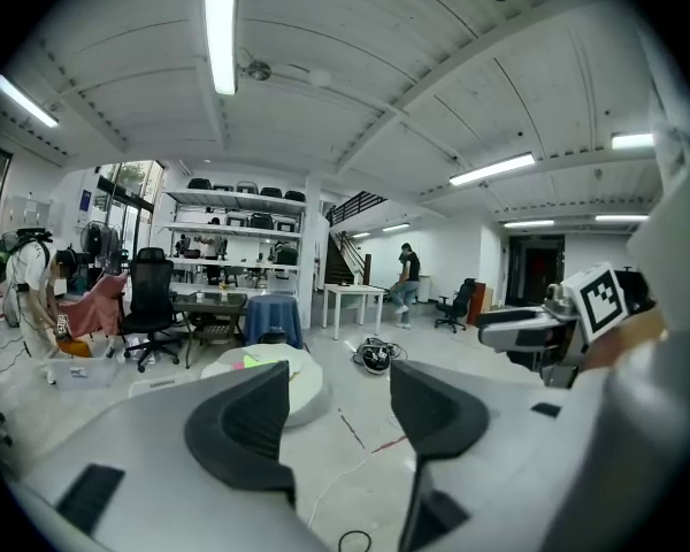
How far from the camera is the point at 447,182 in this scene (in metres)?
2.889

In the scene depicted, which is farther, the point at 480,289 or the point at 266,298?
the point at 480,289

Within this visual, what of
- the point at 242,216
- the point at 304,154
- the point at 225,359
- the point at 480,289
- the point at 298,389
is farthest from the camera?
the point at 480,289

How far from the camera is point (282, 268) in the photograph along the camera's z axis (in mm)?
2113

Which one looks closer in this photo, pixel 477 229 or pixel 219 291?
pixel 219 291

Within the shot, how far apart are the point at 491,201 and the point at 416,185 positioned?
1913mm

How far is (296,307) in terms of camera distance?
184.5cm

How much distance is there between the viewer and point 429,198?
11.312 ft

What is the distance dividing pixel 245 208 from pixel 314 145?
146.3cm

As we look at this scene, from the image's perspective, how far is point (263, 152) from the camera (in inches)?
88.61

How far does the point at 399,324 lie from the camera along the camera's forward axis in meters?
3.340

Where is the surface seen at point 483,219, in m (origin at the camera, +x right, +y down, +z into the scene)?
(3.479, -1.426, 3.570)

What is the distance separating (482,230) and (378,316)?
3423mm

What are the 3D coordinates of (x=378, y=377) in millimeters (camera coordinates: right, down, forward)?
(348, 1037, 1598)

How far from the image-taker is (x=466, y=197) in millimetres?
3291

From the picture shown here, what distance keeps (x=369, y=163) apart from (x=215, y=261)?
9.333 feet

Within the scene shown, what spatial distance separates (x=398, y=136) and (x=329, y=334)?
309.1 cm

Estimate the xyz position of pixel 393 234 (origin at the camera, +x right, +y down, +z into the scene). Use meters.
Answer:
(1.816, -1.562, 6.208)

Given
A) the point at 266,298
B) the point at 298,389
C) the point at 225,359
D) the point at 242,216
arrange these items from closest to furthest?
1. the point at 298,389
2. the point at 225,359
3. the point at 266,298
4. the point at 242,216

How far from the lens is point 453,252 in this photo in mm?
4154

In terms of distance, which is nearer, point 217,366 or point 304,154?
point 217,366

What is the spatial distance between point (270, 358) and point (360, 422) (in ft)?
2.735

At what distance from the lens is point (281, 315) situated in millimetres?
1618
